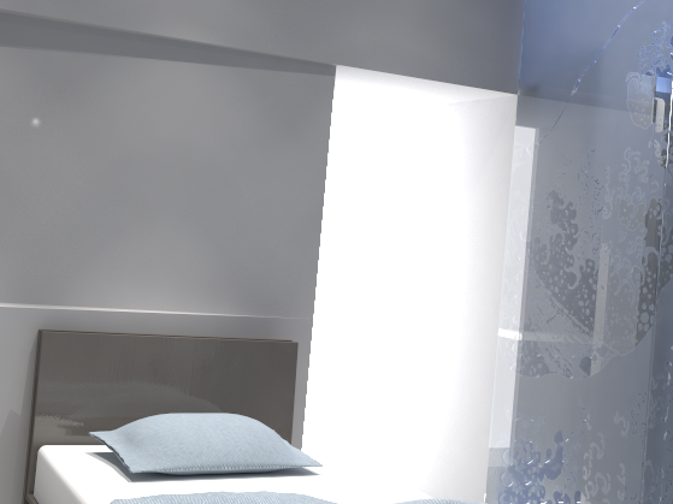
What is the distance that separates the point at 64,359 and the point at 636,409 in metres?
2.17

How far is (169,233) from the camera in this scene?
4.31m

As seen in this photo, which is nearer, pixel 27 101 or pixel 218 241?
pixel 27 101

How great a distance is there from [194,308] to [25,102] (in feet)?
3.50

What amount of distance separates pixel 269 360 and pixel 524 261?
131cm

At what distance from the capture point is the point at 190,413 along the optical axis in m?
4.15

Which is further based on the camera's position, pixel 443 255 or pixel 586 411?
pixel 443 255

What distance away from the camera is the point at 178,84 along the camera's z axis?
429 cm

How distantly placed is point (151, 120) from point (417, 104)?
189 centimetres

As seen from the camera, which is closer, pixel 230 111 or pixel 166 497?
pixel 166 497

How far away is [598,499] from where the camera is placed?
4.34m

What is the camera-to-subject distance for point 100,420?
399cm

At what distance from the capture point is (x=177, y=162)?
431cm

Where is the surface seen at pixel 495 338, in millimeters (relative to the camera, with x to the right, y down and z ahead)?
(742, 402, 5071)

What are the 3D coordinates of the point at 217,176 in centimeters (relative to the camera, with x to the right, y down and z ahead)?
(-49, -31, 439)

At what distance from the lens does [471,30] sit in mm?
4876

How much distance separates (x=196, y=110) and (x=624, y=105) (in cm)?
174

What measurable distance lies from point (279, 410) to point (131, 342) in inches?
26.7

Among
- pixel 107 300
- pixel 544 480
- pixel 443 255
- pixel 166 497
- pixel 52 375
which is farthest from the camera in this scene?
pixel 443 255

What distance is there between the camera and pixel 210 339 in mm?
4184

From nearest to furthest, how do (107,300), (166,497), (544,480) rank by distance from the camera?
(166,497)
(107,300)
(544,480)

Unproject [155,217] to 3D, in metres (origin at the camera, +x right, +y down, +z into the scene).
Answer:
(-0.73, -0.14, 4.28)

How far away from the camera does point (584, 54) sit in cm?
457
